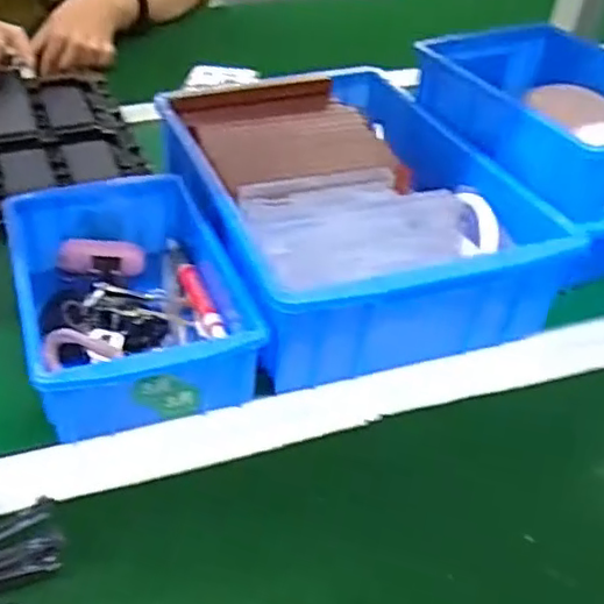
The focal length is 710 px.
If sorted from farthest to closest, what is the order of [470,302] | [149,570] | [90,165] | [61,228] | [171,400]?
[90,165], [61,228], [470,302], [171,400], [149,570]

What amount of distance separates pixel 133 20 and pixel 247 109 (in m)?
0.355

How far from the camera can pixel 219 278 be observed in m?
0.476

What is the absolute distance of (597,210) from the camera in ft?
1.646

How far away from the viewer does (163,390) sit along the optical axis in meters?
0.399

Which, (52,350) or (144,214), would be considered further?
(144,214)

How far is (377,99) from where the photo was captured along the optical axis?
0.632 meters

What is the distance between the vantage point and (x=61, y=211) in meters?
0.494

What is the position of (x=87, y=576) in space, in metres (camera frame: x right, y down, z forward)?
(-0.108, 0.140, 0.338)

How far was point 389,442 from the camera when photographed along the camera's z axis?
0.423 m

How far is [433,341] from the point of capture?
0.468 m

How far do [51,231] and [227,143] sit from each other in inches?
5.95

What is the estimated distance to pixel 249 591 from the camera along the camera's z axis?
0.340 m

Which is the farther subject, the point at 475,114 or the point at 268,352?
the point at 475,114

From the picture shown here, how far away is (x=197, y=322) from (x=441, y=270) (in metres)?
0.158

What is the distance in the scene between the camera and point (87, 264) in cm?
50.9

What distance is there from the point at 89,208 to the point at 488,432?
311mm

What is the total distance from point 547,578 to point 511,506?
0.044 m

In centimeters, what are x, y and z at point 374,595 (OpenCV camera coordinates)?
(3.5, 14.3, 34.0)

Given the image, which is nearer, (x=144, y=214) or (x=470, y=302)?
(x=470, y=302)

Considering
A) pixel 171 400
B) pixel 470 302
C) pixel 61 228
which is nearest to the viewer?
pixel 171 400

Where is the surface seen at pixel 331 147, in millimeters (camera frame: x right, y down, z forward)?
(20, -118, 571)

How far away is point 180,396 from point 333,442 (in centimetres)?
9.5
